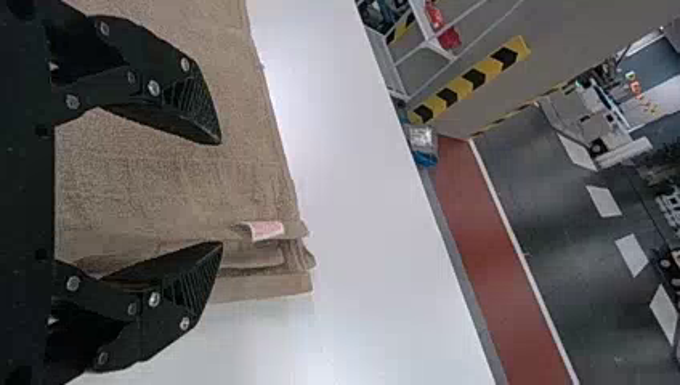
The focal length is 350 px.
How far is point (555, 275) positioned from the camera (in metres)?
2.965

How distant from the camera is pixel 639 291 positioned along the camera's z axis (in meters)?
4.699

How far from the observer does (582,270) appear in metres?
3.502

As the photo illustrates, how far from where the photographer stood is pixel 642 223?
7508 mm

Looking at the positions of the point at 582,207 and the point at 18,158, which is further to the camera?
the point at 582,207

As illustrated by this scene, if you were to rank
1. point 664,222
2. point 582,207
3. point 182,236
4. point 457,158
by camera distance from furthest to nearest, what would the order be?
point 664,222 > point 582,207 > point 457,158 > point 182,236

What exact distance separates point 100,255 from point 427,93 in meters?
2.221

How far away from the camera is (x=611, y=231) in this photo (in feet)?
17.014

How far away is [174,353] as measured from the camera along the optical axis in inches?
8.22

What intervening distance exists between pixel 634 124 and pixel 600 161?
4.003m

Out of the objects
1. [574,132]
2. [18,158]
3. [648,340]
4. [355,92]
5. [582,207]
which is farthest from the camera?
[574,132]

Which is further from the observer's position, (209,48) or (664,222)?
(664,222)

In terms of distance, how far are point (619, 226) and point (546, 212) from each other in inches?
134.90

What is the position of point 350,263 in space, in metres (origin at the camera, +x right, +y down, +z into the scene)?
(0.005, 0.069, 0.332)

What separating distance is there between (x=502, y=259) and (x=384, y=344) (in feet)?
7.937

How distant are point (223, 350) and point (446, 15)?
2.352m

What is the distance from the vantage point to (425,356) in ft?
1.136

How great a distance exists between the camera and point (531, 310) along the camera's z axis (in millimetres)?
2412

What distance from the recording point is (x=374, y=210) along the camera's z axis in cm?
38.8

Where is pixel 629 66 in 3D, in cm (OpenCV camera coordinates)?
(766.9, -335.9, 931.1)

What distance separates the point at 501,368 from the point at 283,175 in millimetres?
2147

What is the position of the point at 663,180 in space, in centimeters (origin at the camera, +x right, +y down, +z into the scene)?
(927.2, -30.8, 1006.9)
